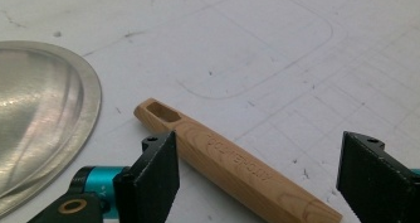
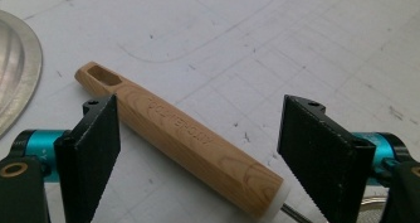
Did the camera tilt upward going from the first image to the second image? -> no
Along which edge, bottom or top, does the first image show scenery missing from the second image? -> top
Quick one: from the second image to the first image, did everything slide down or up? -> down
